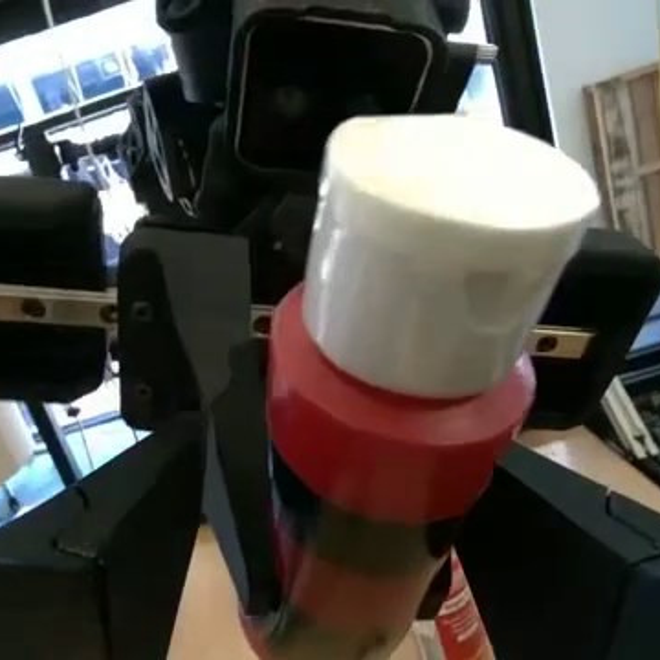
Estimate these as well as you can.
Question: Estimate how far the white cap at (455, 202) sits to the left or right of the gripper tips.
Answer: 0.7 cm right.

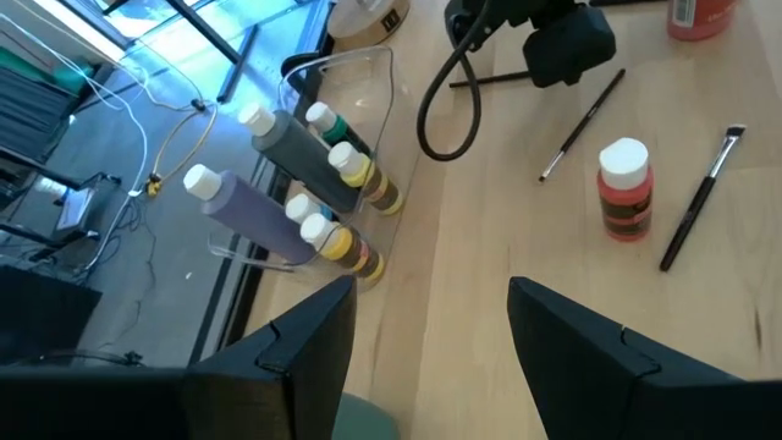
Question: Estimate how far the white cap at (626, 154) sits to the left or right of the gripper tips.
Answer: 13.4 cm right.

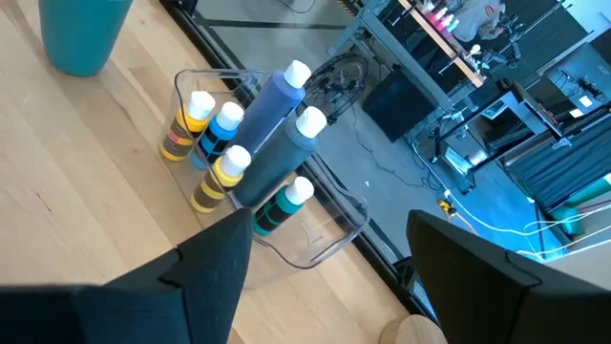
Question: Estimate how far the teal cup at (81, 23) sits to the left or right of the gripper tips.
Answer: 24.4 cm left.

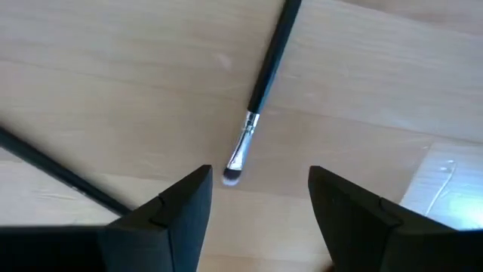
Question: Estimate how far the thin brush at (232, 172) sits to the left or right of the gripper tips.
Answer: 1.5 cm left.

